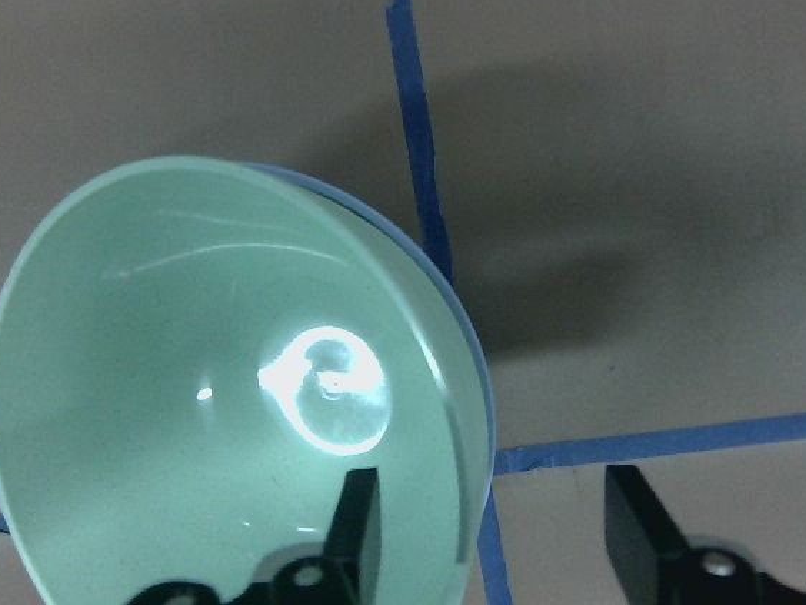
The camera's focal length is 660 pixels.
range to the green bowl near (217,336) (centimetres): 24.2
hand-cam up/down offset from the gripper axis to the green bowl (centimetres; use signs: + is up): +2.2
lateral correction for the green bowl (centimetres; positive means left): +9.4
